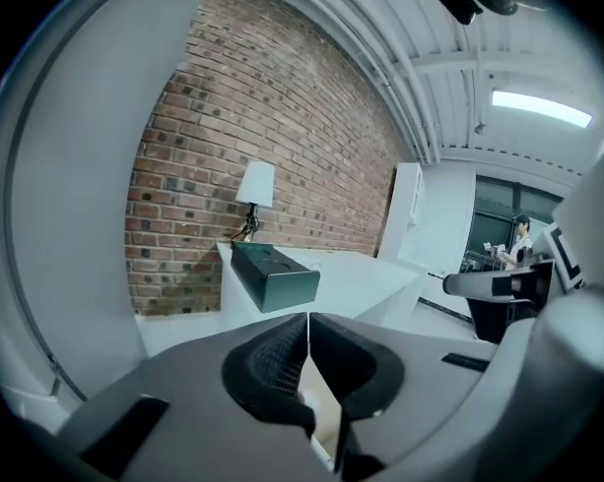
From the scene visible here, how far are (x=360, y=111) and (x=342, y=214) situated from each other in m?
1.025

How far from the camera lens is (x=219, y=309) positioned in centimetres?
76.4

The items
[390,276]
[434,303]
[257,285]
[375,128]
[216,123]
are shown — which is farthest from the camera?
[434,303]

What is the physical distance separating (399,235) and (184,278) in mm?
2089

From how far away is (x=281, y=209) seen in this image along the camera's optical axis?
874 mm

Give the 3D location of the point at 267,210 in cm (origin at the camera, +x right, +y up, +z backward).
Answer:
(-19.5, 17.5, -82.1)

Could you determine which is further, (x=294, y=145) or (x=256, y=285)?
(x=294, y=145)

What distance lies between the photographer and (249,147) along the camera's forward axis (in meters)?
0.660

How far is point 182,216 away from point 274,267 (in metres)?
0.547

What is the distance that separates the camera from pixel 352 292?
0.483 metres

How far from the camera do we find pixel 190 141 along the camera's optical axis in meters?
0.492

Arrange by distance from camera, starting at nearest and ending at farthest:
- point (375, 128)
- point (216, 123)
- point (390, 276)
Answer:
1. point (216, 123)
2. point (390, 276)
3. point (375, 128)

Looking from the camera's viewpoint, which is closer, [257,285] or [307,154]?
[257,285]

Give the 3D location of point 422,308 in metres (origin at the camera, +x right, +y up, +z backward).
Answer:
(2.095, -1.204, -2.047)

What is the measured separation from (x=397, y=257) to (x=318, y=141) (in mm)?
1601

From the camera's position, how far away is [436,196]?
7.182 feet

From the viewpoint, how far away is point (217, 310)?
756 mm

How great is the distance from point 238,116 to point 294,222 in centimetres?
67.8

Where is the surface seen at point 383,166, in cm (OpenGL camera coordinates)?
(98.3, 90.1, -154.1)

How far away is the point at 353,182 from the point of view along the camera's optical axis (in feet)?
4.057

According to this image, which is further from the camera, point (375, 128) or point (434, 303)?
point (434, 303)

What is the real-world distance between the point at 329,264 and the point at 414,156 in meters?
3.197

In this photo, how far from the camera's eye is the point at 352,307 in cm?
38.6
